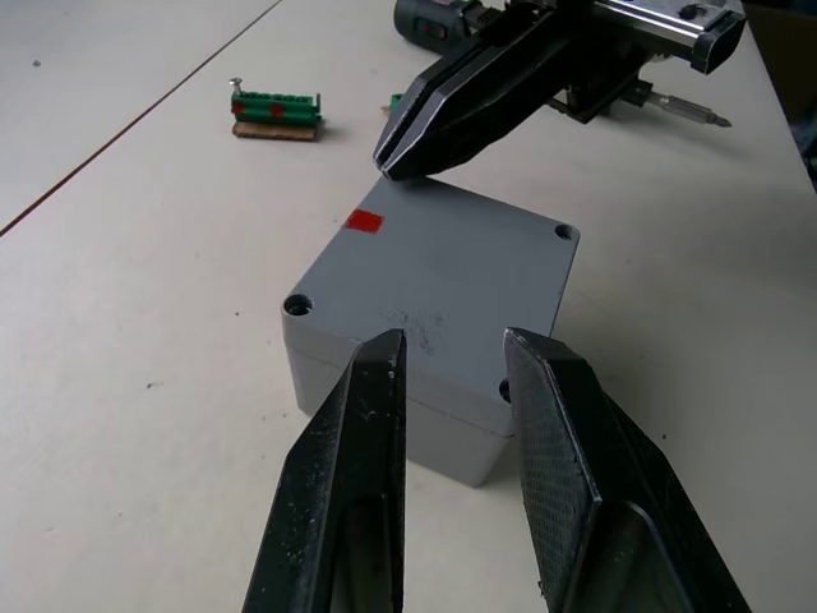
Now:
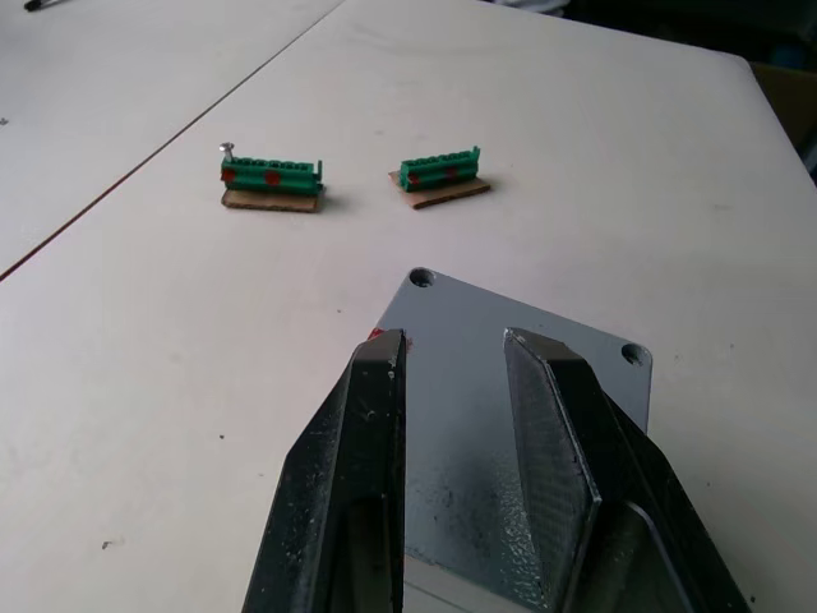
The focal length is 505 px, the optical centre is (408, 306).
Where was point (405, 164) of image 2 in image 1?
[395, 97]
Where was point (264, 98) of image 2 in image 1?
[267, 40]
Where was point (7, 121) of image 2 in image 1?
[39, 63]
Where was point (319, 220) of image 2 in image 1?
[318, 148]
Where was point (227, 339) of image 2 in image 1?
[240, 243]
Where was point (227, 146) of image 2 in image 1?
[236, 80]
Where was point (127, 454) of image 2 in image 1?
[163, 327]
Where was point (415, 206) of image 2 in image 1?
hidden
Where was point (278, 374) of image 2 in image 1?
[283, 270]
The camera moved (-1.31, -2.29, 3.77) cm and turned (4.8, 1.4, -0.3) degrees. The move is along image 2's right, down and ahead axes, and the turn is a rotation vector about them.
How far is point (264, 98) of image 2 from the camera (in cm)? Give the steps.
Match in image 1: (267, 40)
Lens distortion: small
Without the rotation = (267, 40) rotated by (-4.8, -1.4, 0.3) degrees = (261, 90)
Parallax in y = 90 − 98 = -8 px, too small to triangulate
Estimated depth ≈ 32.7 cm
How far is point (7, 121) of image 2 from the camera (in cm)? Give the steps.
Match in image 1: (39, 63)
Lens distortion: too large to triangulate
Estimated depth ≈ 27.6 cm
